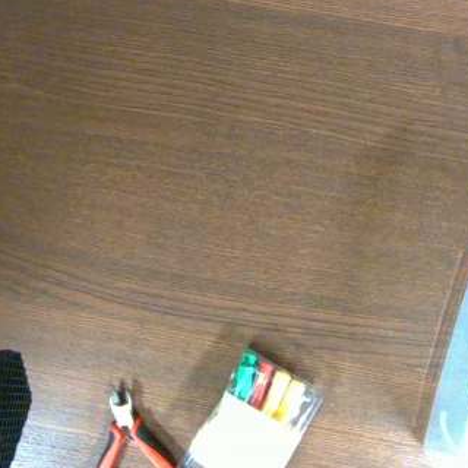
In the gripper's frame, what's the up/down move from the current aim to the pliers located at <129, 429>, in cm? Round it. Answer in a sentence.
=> The up/down move of the end effector in its own frame that lines it up with the pliers located at <129, 429> is 25 centimeters down.
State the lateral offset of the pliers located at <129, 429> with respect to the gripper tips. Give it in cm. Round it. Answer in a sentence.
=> I need to move sideways to line up with the pliers located at <129, 429>, and the move is 10 centimeters left.
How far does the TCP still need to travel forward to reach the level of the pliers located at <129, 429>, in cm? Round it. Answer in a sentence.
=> Projected onto the approach axis, the distance from the fingertips to the pliers located at <129, 429> comes to 19 centimeters.
